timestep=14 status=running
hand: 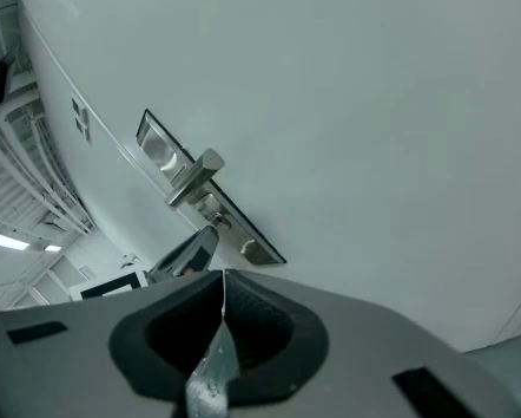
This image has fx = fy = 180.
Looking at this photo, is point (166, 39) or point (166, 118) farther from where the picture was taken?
point (166, 118)
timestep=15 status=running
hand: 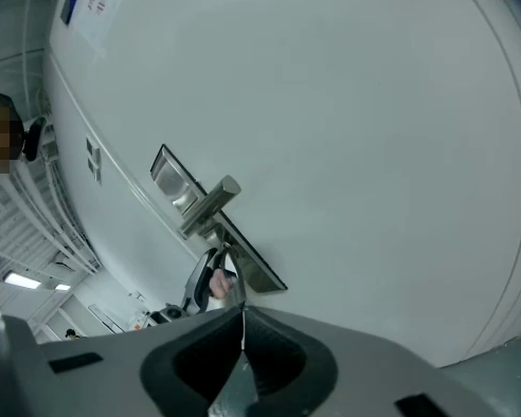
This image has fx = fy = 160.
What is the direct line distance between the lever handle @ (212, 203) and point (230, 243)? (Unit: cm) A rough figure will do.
12
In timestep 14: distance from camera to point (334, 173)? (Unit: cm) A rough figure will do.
18
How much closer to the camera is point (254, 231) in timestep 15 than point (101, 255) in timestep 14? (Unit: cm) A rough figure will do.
264
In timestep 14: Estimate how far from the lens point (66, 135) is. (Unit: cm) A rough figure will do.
56
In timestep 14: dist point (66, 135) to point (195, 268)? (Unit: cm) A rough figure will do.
113
